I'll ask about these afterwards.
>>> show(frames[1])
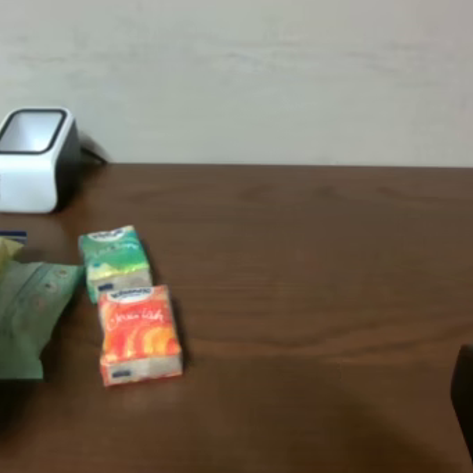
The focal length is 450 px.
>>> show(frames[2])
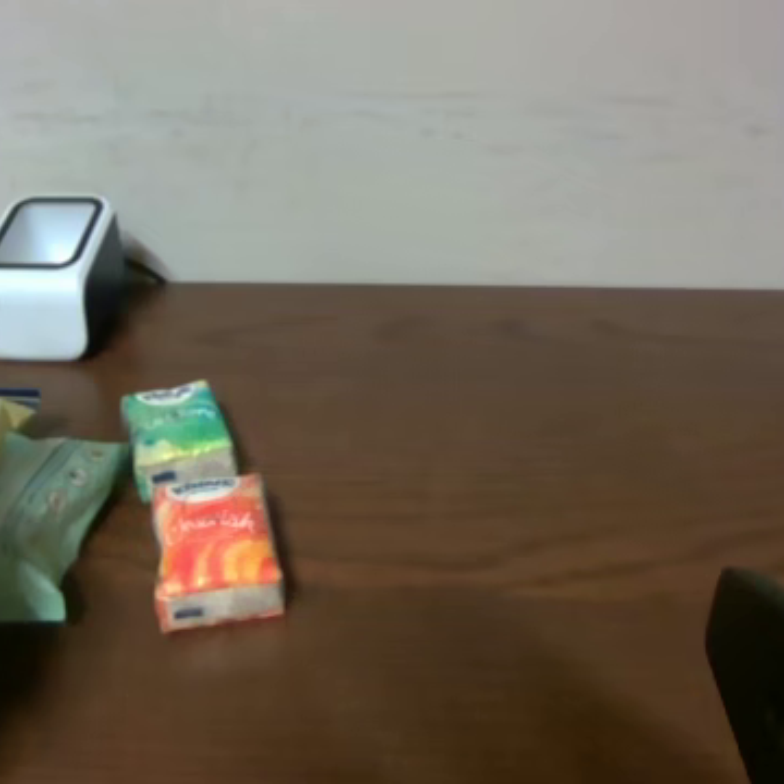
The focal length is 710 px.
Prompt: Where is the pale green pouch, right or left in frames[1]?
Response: Left.

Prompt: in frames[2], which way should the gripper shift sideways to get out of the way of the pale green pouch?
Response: Right.

